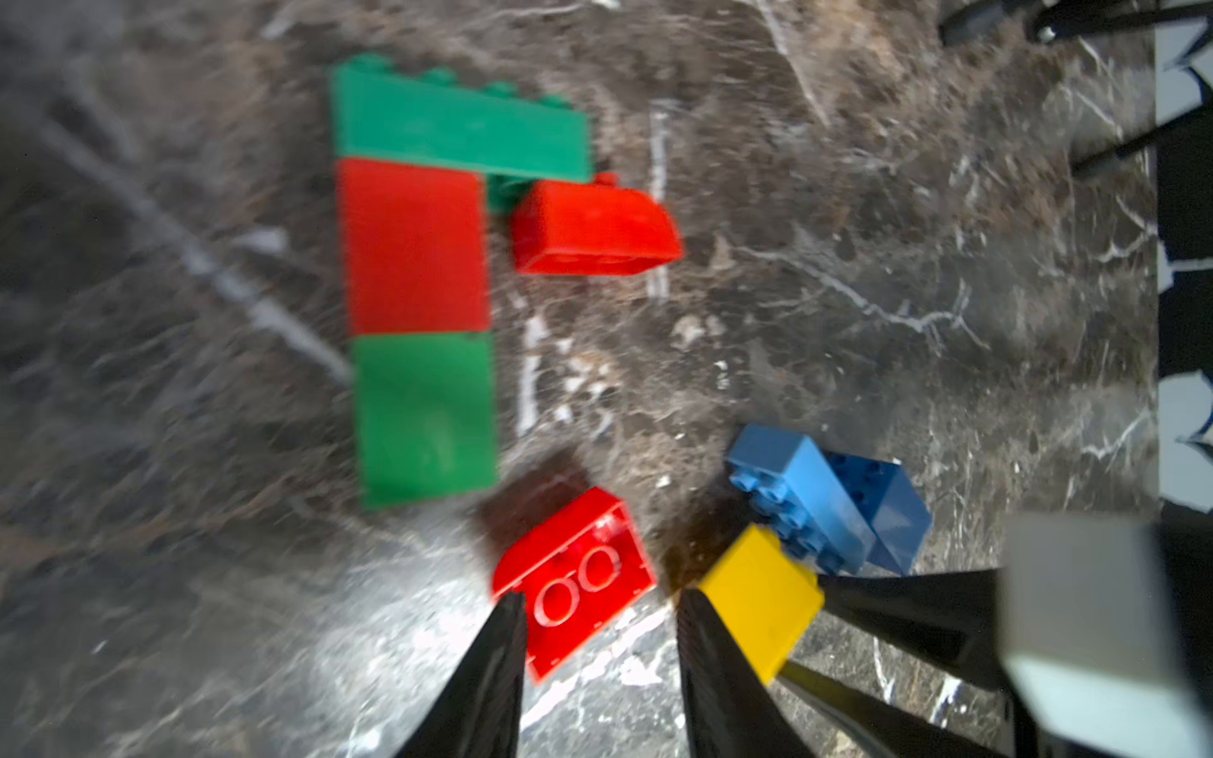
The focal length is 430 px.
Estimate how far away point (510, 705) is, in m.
0.081
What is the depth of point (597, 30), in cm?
15.9
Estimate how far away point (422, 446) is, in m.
0.104
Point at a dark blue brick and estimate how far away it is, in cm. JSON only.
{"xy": [884, 508], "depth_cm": 18.7}
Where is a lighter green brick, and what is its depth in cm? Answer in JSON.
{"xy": [428, 417], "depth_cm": 10.5}
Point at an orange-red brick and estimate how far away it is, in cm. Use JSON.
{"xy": [593, 225], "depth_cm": 12.4}
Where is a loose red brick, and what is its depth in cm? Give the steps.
Position in the image: (577, 585)
Endpoints: (528, 532), (606, 624)
Size in pixels = sqrt((606 - 528)^2 + (624 - 532)^2) = 121 px
Actual size: about 3.7 cm
Depth = focal length * actual size / size in pixels = 430 * 3.7 / 121 = 13.1 cm
